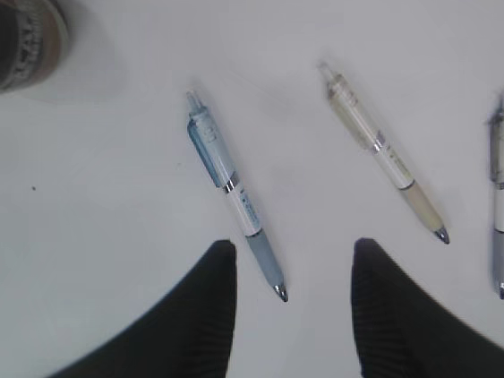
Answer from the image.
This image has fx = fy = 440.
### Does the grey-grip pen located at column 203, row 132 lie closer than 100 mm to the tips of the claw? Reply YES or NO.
NO

